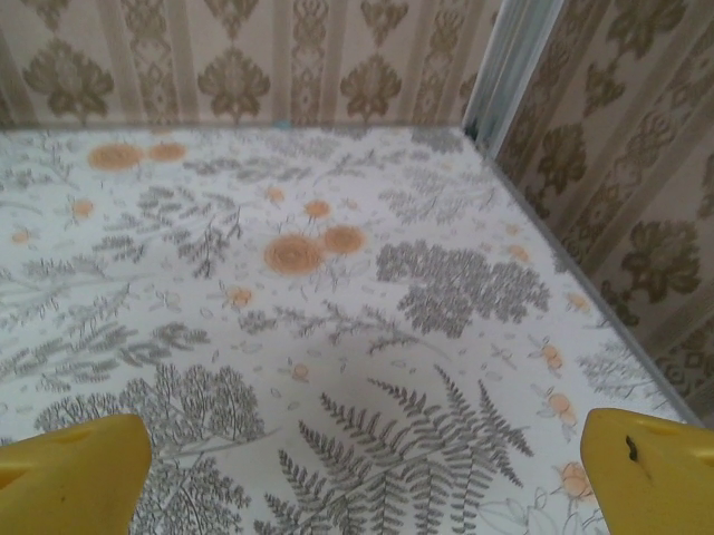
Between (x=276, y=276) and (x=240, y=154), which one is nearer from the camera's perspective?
(x=276, y=276)

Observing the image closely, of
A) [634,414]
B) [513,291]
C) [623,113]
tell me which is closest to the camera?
[634,414]

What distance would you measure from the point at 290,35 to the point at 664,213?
0.357 meters

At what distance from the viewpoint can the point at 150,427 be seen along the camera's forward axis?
0.712 ft

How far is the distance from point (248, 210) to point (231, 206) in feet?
0.044

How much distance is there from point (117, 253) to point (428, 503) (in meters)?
0.245

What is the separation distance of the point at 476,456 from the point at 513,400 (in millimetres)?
45

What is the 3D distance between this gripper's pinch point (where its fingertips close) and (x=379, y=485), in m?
0.142

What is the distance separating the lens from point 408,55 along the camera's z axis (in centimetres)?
45.2

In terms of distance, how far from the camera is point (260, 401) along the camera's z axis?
9.27 inches

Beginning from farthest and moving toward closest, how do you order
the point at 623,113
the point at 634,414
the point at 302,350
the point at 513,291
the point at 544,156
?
the point at 544,156
the point at 623,113
the point at 513,291
the point at 302,350
the point at 634,414

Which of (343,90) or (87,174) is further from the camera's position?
(343,90)

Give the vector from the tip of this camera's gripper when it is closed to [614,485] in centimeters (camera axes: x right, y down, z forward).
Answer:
(4.9, 0.8, -0.8)

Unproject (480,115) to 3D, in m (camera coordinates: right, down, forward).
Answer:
(0.140, -0.178, 0.508)

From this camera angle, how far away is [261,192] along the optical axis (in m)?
0.356

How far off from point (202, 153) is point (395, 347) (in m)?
0.243

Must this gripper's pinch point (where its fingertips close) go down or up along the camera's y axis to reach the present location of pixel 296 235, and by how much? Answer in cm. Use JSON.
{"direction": "up", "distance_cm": 5.9}

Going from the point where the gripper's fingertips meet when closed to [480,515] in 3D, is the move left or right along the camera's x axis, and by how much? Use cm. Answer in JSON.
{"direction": "right", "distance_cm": 5.8}

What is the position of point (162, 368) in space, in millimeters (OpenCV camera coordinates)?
(-109, 56, 239)

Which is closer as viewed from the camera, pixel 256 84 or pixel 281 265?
pixel 281 265

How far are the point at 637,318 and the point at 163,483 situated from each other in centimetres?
37.1

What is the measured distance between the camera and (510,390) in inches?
10.36

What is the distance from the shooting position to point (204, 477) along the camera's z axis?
20.5 centimetres

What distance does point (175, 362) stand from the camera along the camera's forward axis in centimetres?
24.3

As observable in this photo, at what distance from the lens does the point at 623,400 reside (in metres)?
0.271

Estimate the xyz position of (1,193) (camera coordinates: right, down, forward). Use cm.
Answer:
(-25.9, -5.3, 31.1)

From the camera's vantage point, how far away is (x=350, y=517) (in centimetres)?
20.3
